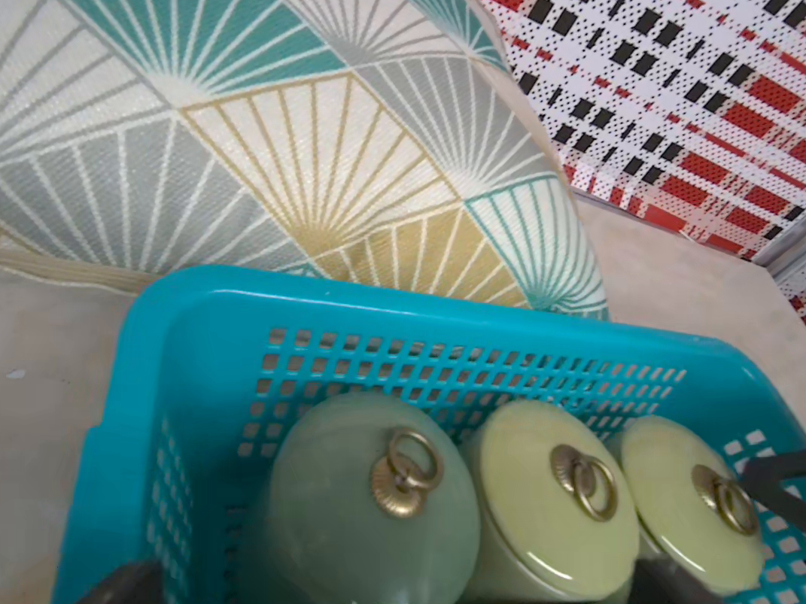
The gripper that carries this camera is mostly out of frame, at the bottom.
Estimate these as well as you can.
- approach-axis distance from the fingertips to the green canister at pixel <363, 529>: 5.4 centimeters
- fingertip-to-green canister at pixel <363, 529> lateral offset: 1.0 centimeters to the left
- wrist-cam gripper alignment to the cushion at pixel <127, 66>: 9.4 centimeters to the left, then 7.6 centimeters up
- the cushion at pixel <127, 66> depth along approach from fingertips: 13.4 centimeters
